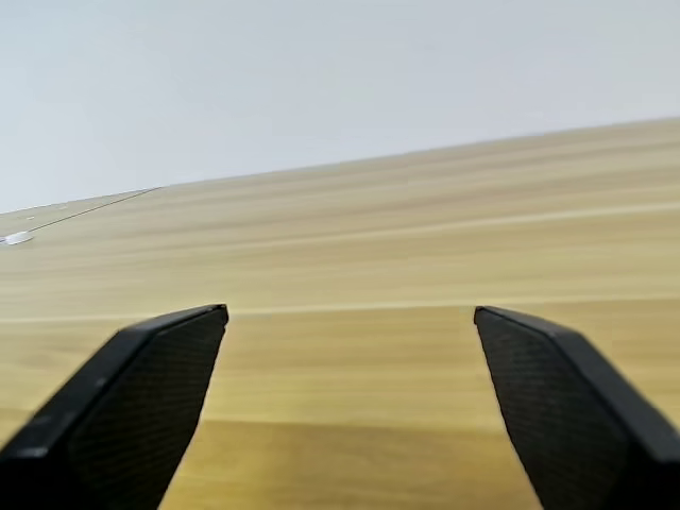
Of the surface at (112, 94) and the surface at (449, 463), the lower depth value goes to the surface at (449, 463).
Of the surface at (137, 157) and the surface at (439, 75), the lower depth value goes to the surface at (439, 75).
Of the surface at (249, 120) and the surface at (397, 187), the lower depth value goes to the surface at (397, 187).
